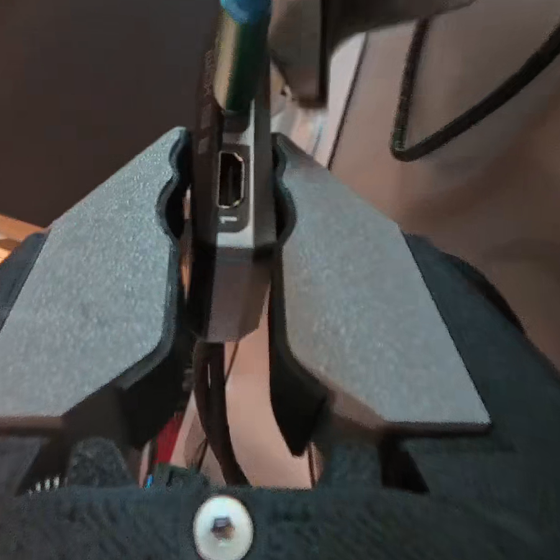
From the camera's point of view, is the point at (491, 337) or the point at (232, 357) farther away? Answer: the point at (232, 357)
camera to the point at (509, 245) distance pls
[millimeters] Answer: 191 mm
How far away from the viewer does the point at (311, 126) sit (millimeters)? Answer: 477 mm
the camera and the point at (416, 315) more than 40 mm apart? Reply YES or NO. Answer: YES
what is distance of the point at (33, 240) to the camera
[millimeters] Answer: 89 mm
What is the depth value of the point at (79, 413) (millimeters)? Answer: 67 mm
